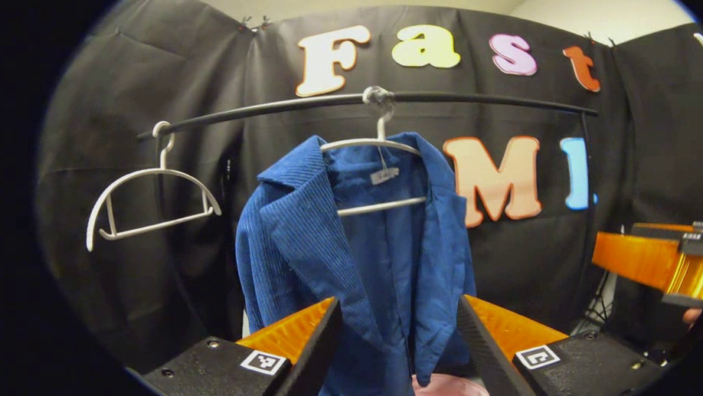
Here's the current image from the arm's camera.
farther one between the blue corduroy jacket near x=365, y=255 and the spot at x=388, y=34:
the spot at x=388, y=34
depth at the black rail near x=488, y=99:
31 cm
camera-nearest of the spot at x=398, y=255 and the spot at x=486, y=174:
the spot at x=398, y=255
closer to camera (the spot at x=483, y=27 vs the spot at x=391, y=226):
the spot at x=391, y=226
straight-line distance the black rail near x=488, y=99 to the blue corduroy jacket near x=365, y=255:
33 cm
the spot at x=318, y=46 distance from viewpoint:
73 cm
